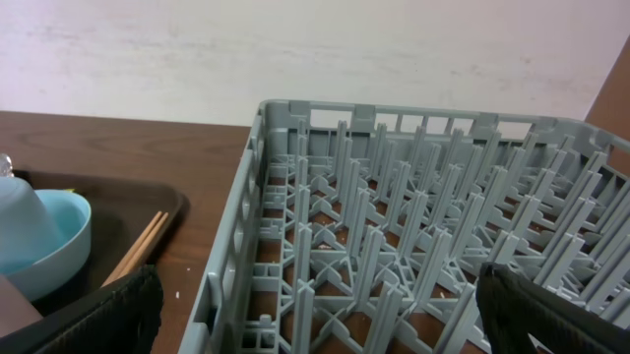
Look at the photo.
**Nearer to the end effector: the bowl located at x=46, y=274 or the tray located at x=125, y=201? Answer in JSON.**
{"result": "bowl"}

